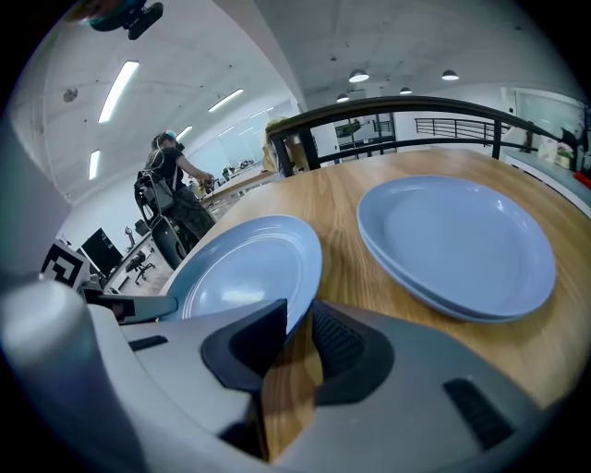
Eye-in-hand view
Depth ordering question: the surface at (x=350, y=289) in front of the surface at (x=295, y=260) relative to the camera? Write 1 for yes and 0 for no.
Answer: 1
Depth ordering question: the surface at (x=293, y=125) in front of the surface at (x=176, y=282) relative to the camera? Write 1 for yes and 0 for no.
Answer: 0
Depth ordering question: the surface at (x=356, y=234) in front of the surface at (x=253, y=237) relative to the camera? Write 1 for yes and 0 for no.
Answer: 1
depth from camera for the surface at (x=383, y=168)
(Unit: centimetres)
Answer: 37.0 centimeters, roughly.
